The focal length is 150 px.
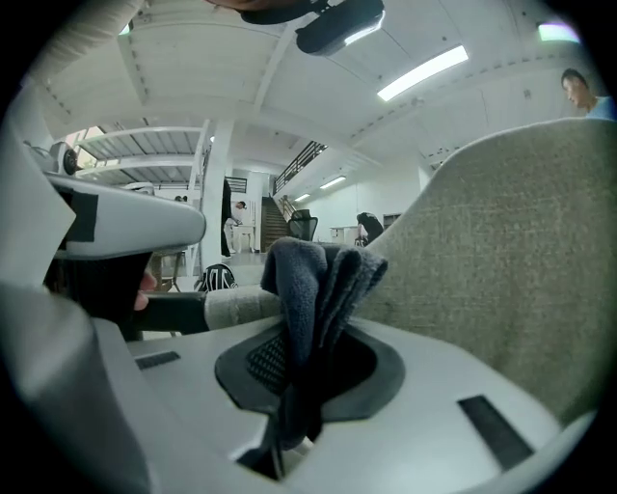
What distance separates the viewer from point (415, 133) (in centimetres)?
211.4

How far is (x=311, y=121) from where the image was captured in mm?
2180

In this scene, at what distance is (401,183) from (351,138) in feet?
5.002

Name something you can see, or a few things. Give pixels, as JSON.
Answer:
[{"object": "cloth", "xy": [319, 280]}]

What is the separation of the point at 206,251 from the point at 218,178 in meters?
0.951

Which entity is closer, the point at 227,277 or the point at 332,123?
the point at 227,277

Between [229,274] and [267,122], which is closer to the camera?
[229,274]

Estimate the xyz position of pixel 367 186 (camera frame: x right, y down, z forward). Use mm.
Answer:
(1553, -1619, 3739)

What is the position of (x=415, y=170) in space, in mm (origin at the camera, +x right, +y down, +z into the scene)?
(2294, -1647, 2601)

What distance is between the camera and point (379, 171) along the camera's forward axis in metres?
3.398

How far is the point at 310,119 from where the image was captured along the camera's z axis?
2.124 m

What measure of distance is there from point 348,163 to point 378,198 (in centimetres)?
129.2

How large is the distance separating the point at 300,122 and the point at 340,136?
2.923 ft

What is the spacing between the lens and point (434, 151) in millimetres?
2539

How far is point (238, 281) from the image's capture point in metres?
1.825

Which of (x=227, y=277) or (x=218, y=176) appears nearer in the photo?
(x=227, y=277)

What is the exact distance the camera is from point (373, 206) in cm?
361.8

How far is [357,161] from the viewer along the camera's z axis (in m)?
3.575
